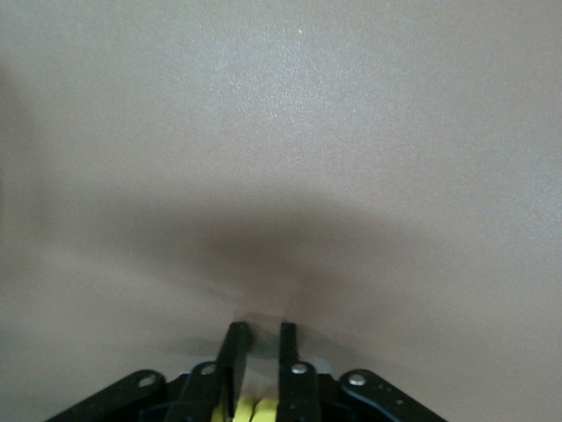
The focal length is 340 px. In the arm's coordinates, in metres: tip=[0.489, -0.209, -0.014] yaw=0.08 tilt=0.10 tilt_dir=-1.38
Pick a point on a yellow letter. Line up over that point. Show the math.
Yellow letter: at (250, 409)
Going straight down, the gripper lands at: (262, 343)
Error right in the image ≈ -0.007 m
Error up in the image ≈ -0.032 m
Image right, in the arm's axes = (cos(yaw), sin(yaw)) = (cos(0.08), sin(0.08)) = (0.997, 0.080)
Image up, in the arm's axes = (-sin(yaw), cos(yaw)) = (-0.080, 0.997)
Move = error right × image right + error up × image up = -0.007 × (0.997, 0.080) + (-0.032) × (-0.080, 0.997) = (-0.004, -0.032) m
Target = tip + move = (0.489, -0.209) + (-0.004, -0.032) = (0.485, -0.241) m
Distance to move = √((-0.004)² + (-0.032)²) = 0.032 m
Lined up already (within 0.02 m)? 0.032 ≥ 0.02, so no
